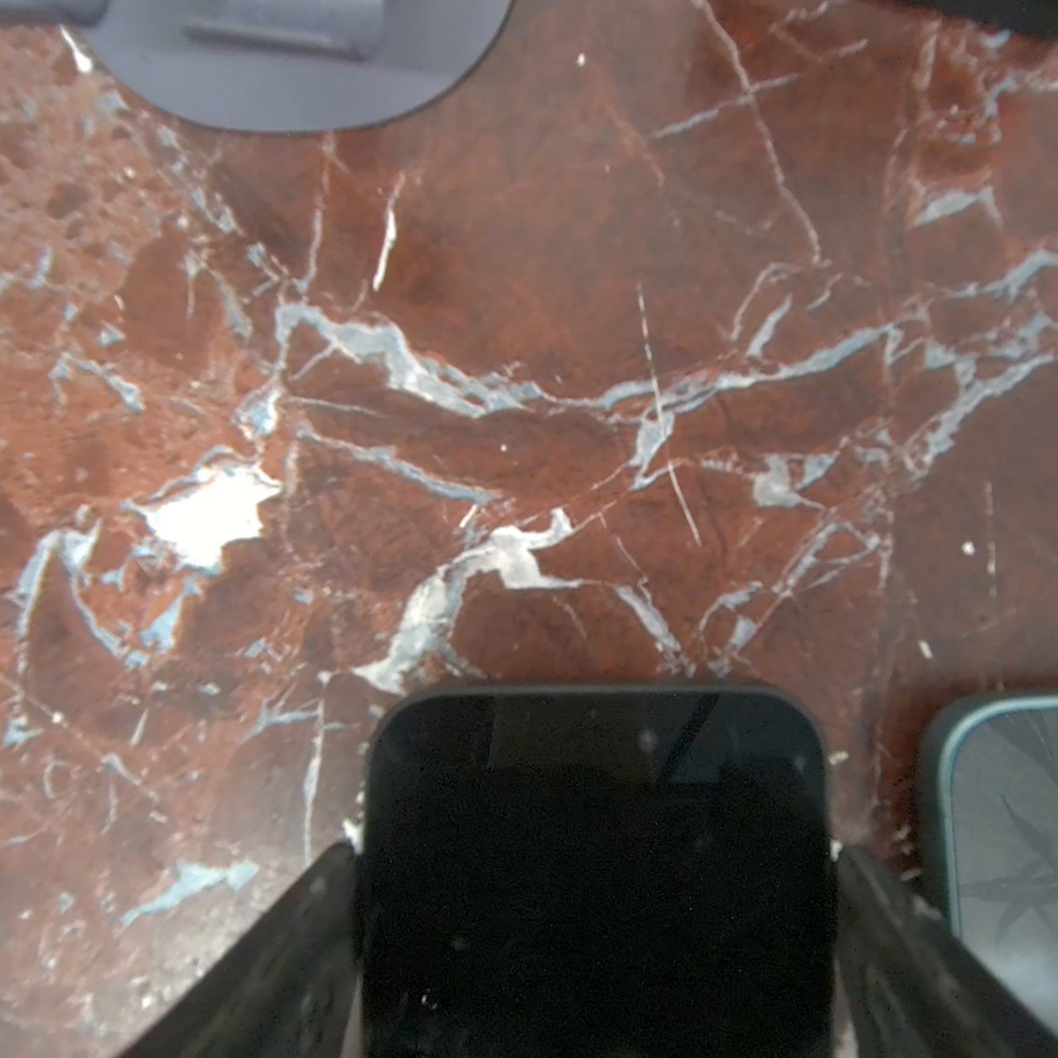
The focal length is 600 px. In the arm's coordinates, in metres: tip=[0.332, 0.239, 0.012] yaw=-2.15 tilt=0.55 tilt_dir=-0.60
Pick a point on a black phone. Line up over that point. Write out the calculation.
Black phone: pixel (594, 778)
Where the gripper would land: (581, 858)
Error right in the image ~ 0.002 m
Error up in the image ~ 0.014 m
Image right, in the arm's axes = (cos(yaw), sin(yaw)) = (cos(-2.15), sin(-2.15)) = (-0.547, -0.837)
Image up, in the arm's axes = (-sin(yaw), cos(yaw)) = (0.837, -0.547)
Move = error right * image right + error up * image up = 0.002 * (-0.547, -0.837) + 0.014 * (0.837, -0.547) = (0.011, -0.009) m
Goal = tip + move = (0.332, 0.239) + (0.011, -0.009) = (0.343, 0.230) m
Distance to move = sqrt(0.011**2 + (-0.009)**2) = 0.014 m
Lined up before the move (within 0.02 m)? 0.014 < 0.02, so yes
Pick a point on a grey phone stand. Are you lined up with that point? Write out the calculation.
Grey phone stand: pixel (296, 55)
Where the gripper would land: (581, 858)
Error right in the image ~ -0.051 m
Error up in the image ~ 0.131 m
Image right, in the arm's axes = (cos(yaw), sin(yaw)) = (cos(-2.15), sin(-2.15)) = (-0.547, -0.837)
Image up, in the arm's axes = (-sin(yaw), cos(yaw)) = (0.837, -0.547)
Move = error right * image right + error up * image up = -0.051 * (-0.547, -0.837) + 0.131 * (0.837, -0.547) = (0.138, -0.029) m
Goal = tip + move = (0.332, 0.239) + (0.138, -0.029) = (0.470, 0.210) m
Distance to move = sqrt(0.138**2 + (-0.029)**2) = 0.141 m
Lined up (within 0.02 m)? 0.141 >= 0.02, so no
